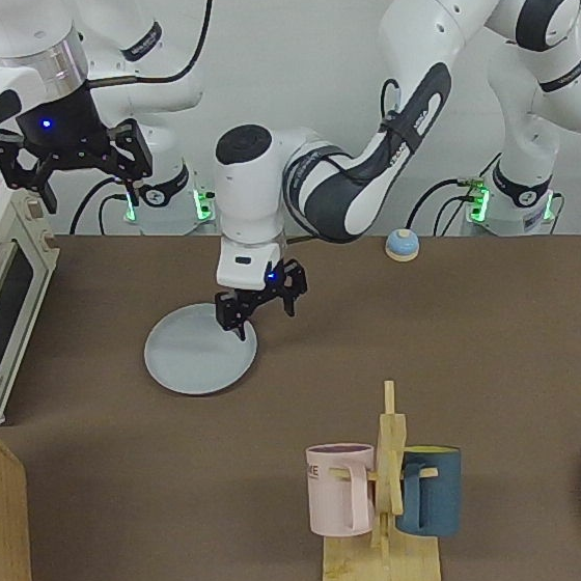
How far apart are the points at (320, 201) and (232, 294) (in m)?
0.237
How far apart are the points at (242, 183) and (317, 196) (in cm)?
9.3
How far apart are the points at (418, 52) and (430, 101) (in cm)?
5.9
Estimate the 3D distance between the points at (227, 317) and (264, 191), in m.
0.238
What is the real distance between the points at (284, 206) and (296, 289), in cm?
18.4
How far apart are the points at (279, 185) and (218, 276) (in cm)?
14.6
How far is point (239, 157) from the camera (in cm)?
75.6
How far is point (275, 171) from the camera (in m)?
0.784
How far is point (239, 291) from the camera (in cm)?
95.2
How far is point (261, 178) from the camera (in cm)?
77.4
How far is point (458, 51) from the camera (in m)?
0.821
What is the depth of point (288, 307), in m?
1.039
